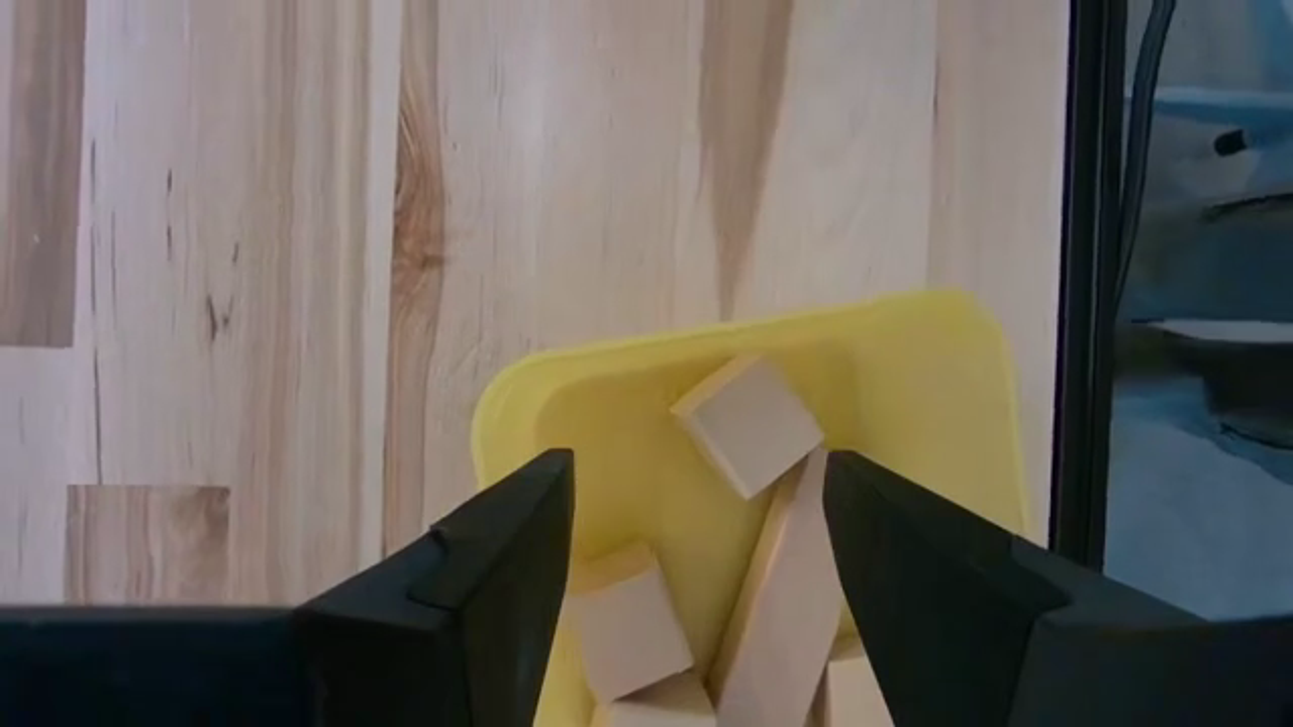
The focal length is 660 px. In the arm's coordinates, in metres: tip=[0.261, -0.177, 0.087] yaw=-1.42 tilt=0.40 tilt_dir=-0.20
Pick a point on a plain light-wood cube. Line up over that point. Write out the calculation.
Plain light-wood cube: at (841, 695)
Going straight down, the gripper lands at: (641, 438)
Error right in the image ≈ 0.060 m
Error up in the image ≈ -0.079 m
Image right, in the arm's axes = (cos(yaw), sin(yaw)) = (cos(-1.42), sin(-1.42)) = (0.150, -0.989)
Image up, in the arm's axes = (-sin(yaw), cos(yaw)) = (0.989, 0.150)
Move = error right · image right + error up · image up = 0.060 · (0.150, -0.989) + (-0.079) · (0.989, 0.150) = (-0.069, -0.071) m
New position = tip + move = (0.261, -0.177) + (-0.069, -0.071) = (0.192, -0.248) m
Length of the move = √((-0.069)² + (-0.071)²) = 0.099 m
Lined up already (within 0.02 m)? 0.099 ≥ 0.02, so no
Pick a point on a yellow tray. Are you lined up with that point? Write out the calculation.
Yellow tray: at (896, 364)
Going straight down, the gripper lands at: (641, 438)
Error right in the image ≈ 0.080 m
Error up in the image ≈ 0.023 m
Image right, in the arm's axes = (cos(yaw), sin(yaw)) = (cos(-1.42), sin(-1.42)) = (0.150, -0.989)
Image up, in the arm's axes = (-sin(yaw), cos(yaw)) = (0.989, 0.150)
Move = error right · image right + error up · image up = 0.080 · (0.150, -0.989) + 0.023 · (0.989, 0.150) = (0.035, -0.076) m
New position = tip + move = (0.261, -0.177) + (0.035, -0.076) = (0.296, -0.253) m
Length of the move = √(0.035² + (-0.076)²) = 0.084 m
Lined up (within 0.02 m)? 0.084 ≥ 0.02, so no
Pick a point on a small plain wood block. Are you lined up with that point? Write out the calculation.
Small plain wood block: at (764, 677)
Going straight down, the gripper lands at: (641, 438)
Error right in the image ≈ 0.035 m
Error up in the image ≈ -0.070 m
Image right, in the arm's axes = (cos(yaw), sin(yaw)) = (cos(-1.42), sin(-1.42)) = (0.150, -0.989)
Image up, in the arm's axes = (-sin(yaw), cos(yaw)) = (0.989, 0.150)
Move = error right · image right + error up · image up = 0.035 · (0.150, -0.989) + (-0.070) · (0.989, 0.150) = (-0.064, -0.045) m
New position = tip + move = (0.261, -0.177) + (-0.064, -0.045) = (0.197, -0.222) m
Length of the move = √((-0.064)² + (-0.045)²) = 0.078 m
Lined up (within 0.02 m)? 0.078 ≥ 0.02, so no
